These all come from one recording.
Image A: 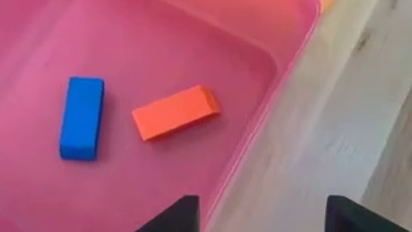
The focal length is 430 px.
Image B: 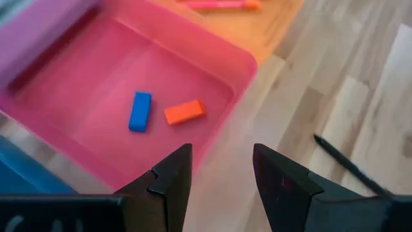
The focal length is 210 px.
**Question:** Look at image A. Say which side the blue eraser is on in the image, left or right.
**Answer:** left

